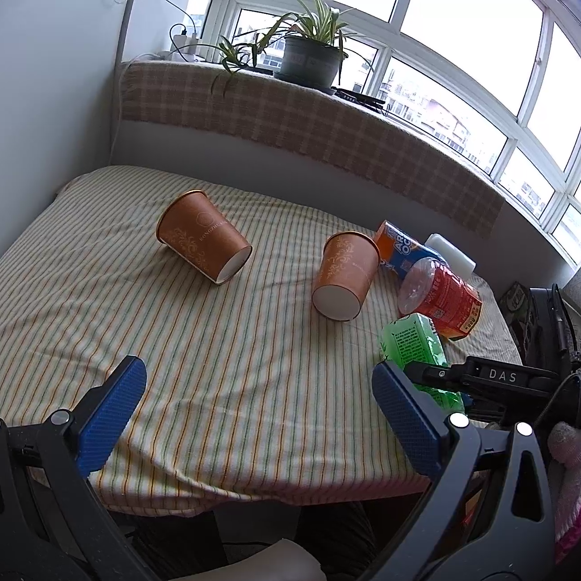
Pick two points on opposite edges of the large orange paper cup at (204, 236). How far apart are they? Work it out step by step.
Physical size: about 5.7 cm
Edges: (183, 258), (224, 217)
Size in the image = sqrt((224 - 183)^2 + (258 - 217)^2) = 58 px
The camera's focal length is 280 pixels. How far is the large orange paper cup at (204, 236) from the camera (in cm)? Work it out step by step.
Distance from the camera = focal length * physical size / size in the image = 280 * 5.7 / 58 = 27.5 cm
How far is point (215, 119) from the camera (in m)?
0.456
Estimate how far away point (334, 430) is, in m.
0.199
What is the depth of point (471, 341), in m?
0.321
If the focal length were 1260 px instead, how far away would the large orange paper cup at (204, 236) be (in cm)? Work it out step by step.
Distance from the camera = focal length * physical size / size in the image = 1260 * 5.7 / 58 = 123.8 cm
